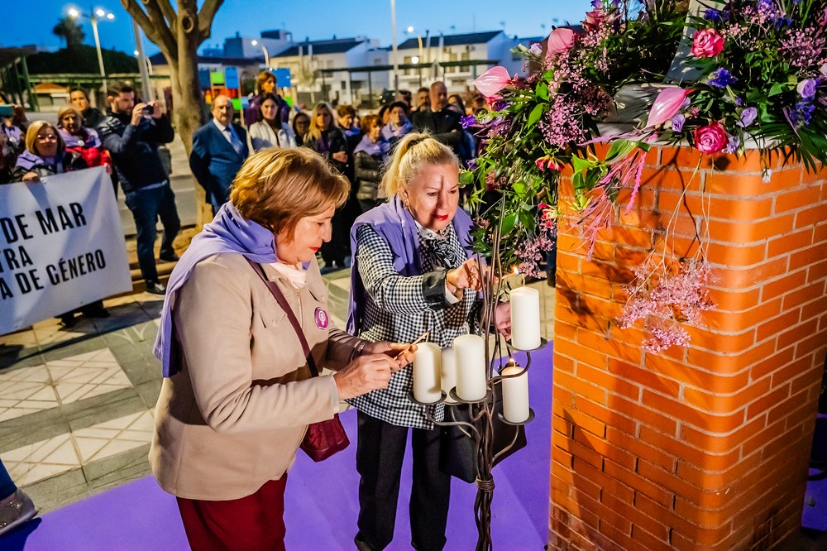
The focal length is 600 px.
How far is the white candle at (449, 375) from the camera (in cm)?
167.0
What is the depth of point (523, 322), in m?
1.650
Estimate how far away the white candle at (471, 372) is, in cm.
153.8
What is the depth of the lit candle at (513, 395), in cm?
168.1
